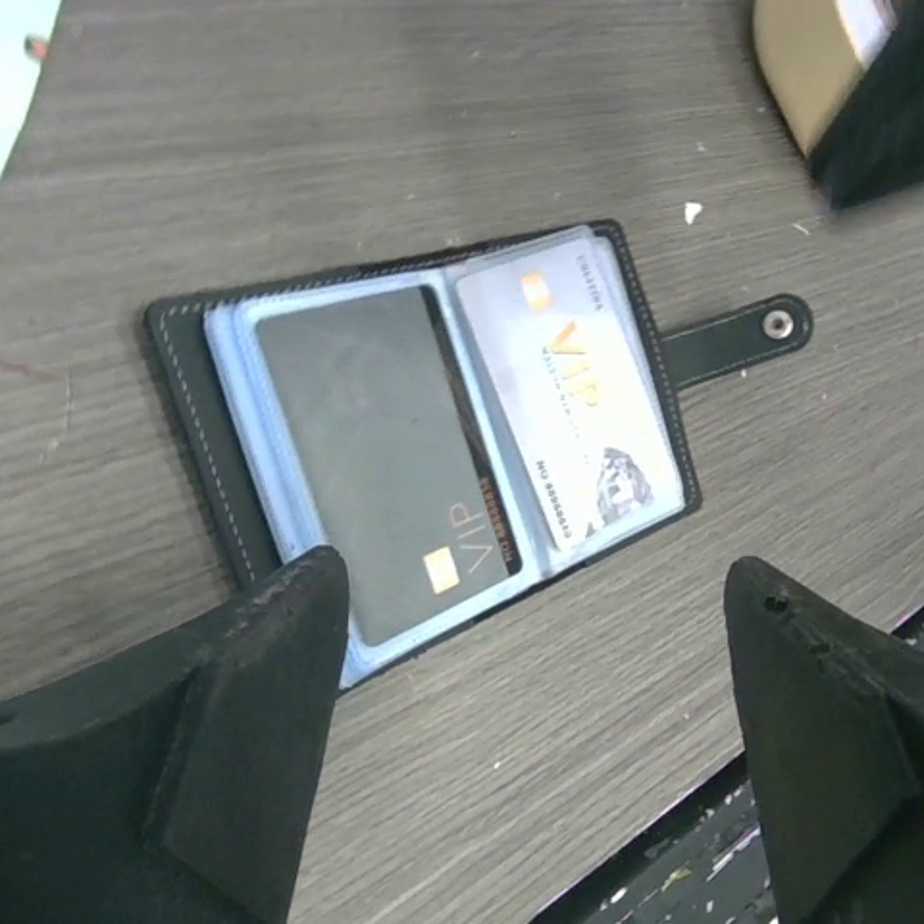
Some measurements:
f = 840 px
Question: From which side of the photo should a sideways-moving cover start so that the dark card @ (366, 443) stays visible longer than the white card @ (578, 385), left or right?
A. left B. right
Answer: B

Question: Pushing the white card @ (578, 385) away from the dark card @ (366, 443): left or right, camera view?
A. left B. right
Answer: B

